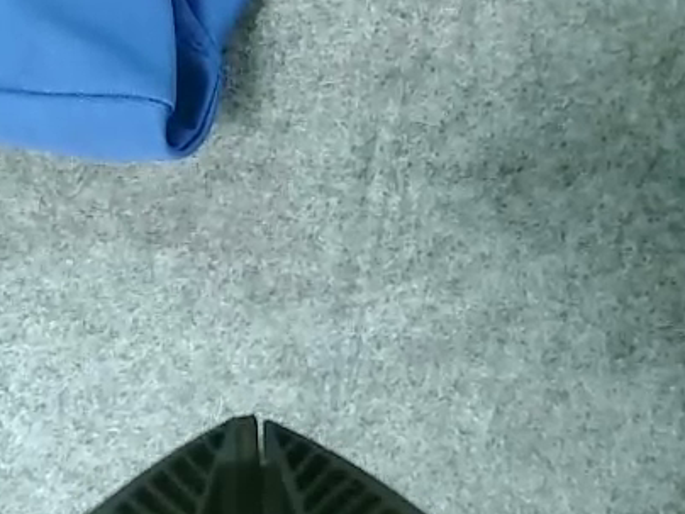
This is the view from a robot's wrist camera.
Work out how far the blue shirt @ (x=21, y=0) is from the camera's viewpoint. (in inches) A rough figure will do. Answer in JSON.
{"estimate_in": 8}
How much distance separates the camera from the point at (x=323, y=24), in inches? A rough figure will do. Answer in JSON.
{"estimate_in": 9}
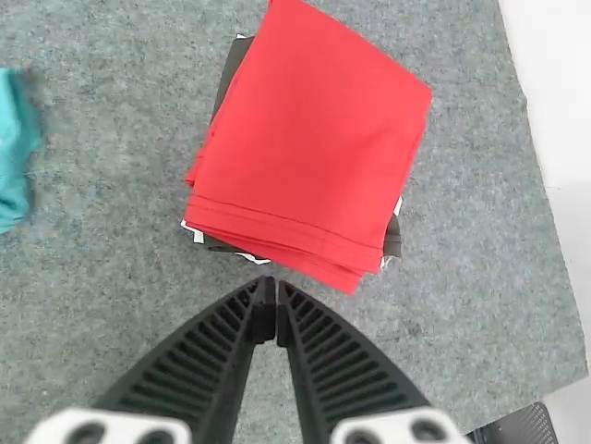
Work out how far the red shirt @ (x=309, y=139) is from the camera's viewpoint. (in inches) A rough figure will do. Answer in JSON.
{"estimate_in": 11}
How much distance separates the camera from the point at (x=186, y=284), in inches? A rough figure will do. Answer in JSON.
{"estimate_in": 12}
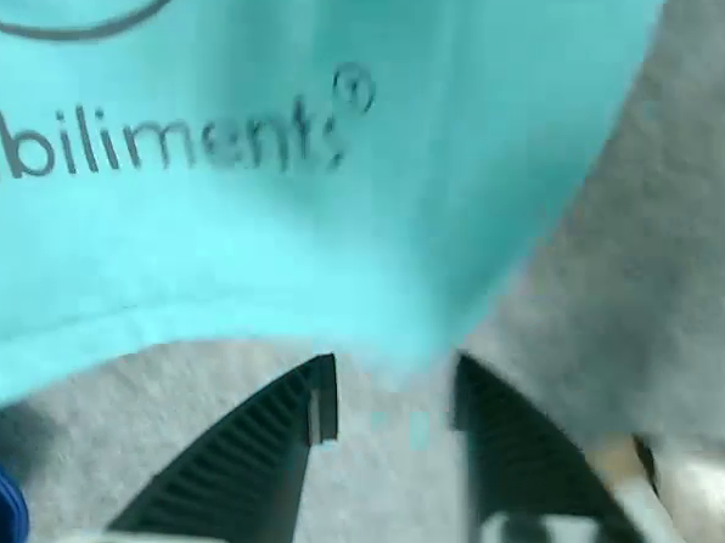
Work out how far the point at (x=670, y=351) is from the camera's viewpoint. (in inches) A rough figure will do. Answer in JSON.
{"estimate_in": 8}
How much distance separates the camera from the point at (x=444, y=409), in inches? A rough figure will do. Answer in JSON.
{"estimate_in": 8}
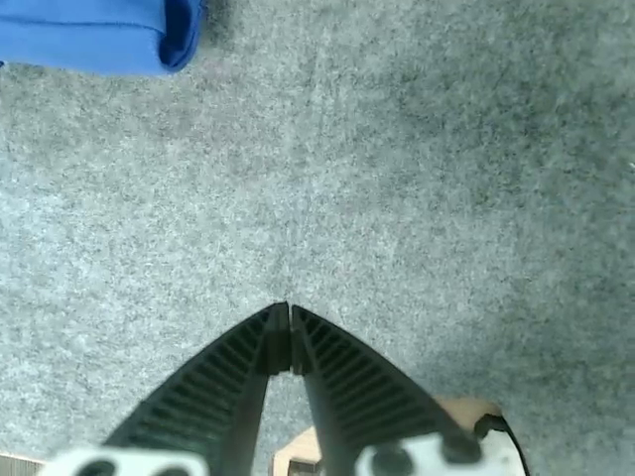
Work out how far the blue shirt @ (x=90, y=35) is from the camera's viewpoint. (in inches) A rough figure will do. Answer in JSON.
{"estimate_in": 6}
How much distance separates the camera from the point at (x=592, y=277), in inches? A rough figure will do. Answer in JSON.
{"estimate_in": 9}
